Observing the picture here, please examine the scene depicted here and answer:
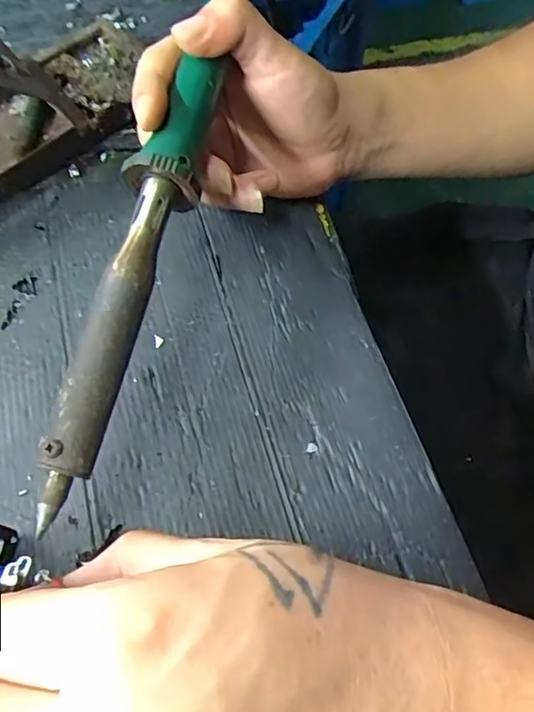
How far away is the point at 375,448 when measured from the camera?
252 millimetres

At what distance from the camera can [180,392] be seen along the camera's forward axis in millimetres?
269

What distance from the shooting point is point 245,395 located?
267mm

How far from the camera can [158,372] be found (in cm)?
27.5

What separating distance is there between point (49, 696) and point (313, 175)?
10.10 inches

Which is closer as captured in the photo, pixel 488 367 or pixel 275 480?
pixel 275 480

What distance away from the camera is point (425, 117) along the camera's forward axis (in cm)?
31.2

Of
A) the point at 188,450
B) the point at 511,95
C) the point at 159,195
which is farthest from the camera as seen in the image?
the point at 511,95

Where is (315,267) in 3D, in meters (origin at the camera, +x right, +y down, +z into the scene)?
(0.027, -0.048, 0.302)

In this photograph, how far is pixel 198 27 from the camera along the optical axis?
23.4 centimetres

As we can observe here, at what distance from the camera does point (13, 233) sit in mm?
315

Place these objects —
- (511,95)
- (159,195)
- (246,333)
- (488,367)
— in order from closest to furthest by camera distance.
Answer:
(159,195) → (246,333) → (511,95) → (488,367)

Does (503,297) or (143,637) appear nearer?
(143,637)

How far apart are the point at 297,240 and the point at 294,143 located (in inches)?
2.01

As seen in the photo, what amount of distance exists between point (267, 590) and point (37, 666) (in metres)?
0.057

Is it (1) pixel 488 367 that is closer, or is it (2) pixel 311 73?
(2) pixel 311 73

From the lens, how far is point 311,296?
29.2cm

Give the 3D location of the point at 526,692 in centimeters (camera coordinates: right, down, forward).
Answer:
(6.8, 8.8, 14.8)

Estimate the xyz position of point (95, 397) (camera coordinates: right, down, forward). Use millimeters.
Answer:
(-61, 15, 205)

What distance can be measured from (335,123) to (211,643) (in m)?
0.239

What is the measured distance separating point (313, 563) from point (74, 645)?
65 mm

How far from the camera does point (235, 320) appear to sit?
0.945 feet

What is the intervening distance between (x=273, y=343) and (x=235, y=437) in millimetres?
53
